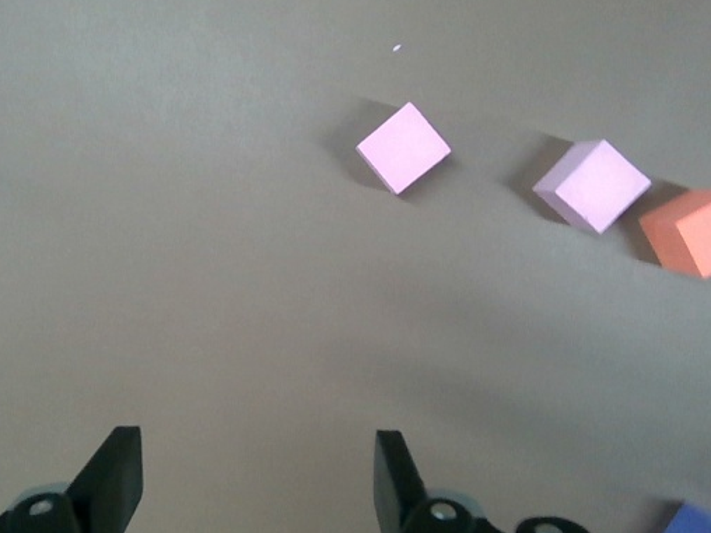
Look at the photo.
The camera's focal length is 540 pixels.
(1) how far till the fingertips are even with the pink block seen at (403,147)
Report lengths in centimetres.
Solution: Roughly 35.1 centimetres ahead of the tips.
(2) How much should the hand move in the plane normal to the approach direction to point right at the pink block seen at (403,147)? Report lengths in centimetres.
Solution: Move 11.3 centimetres right and 14.0 centimetres up.
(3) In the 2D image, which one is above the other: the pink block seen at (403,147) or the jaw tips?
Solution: In the 2D image, the pink block seen at (403,147) is above the jaw tips.
